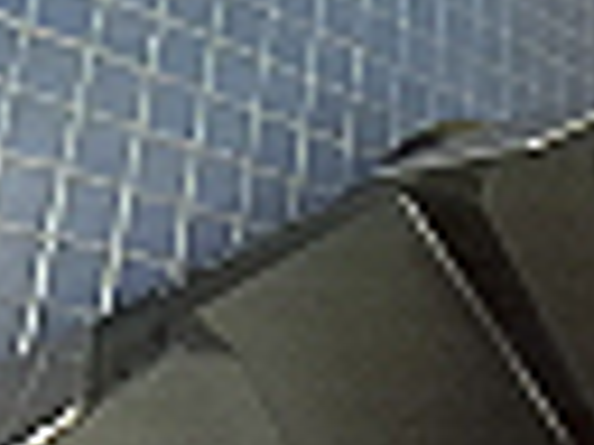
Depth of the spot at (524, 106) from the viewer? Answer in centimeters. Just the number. 97.0
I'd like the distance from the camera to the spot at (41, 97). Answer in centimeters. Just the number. 66.2
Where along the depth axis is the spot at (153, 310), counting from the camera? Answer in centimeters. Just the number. 46.2
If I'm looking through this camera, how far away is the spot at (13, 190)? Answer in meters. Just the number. 0.638
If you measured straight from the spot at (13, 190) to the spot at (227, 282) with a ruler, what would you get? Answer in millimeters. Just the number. 242
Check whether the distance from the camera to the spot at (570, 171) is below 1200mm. yes
